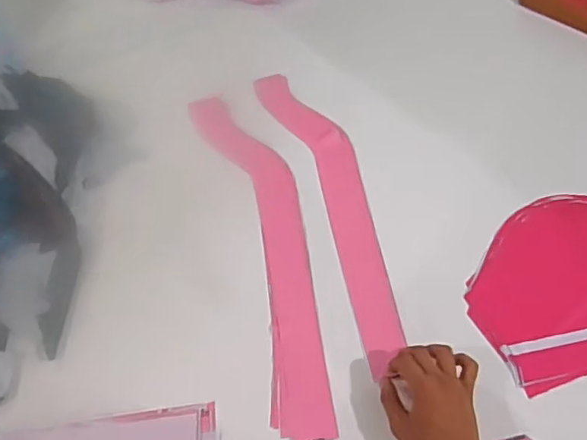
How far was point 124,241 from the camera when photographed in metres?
0.788

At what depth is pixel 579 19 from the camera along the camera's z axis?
100.5 cm

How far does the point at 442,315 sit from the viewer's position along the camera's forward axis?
2.330 feet

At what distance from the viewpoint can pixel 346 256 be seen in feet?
2.506

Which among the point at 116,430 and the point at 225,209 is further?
the point at 225,209

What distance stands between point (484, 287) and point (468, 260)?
0.148ft

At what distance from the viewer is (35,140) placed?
2.801 ft

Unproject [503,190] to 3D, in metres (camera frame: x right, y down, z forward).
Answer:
(0.390, -0.055, 0.978)

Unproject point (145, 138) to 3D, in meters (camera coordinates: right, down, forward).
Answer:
(-0.220, -0.125, 0.885)

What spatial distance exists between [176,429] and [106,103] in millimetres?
529

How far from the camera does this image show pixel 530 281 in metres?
0.730

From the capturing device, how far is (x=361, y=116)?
118.5cm

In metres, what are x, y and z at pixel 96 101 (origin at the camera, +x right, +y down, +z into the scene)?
(-0.303, -0.188, 0.923)

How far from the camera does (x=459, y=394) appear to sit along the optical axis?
60.1 cm

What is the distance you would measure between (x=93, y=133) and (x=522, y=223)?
65.6 cm

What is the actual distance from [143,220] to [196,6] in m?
0.490

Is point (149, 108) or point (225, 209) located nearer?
point (225, 209)

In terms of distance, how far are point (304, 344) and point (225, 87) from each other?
470 mm

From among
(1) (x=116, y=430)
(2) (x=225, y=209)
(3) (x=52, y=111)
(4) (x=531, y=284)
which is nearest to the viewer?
(1) (x=116, y=430)

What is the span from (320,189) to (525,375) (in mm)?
377

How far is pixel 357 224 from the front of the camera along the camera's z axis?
0.790 m

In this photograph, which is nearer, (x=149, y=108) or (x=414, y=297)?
(x=414, y=297)

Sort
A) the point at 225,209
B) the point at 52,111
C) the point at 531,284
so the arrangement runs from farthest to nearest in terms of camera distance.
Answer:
the point at 52,111 > the point at 225,209 > the point at 531,284
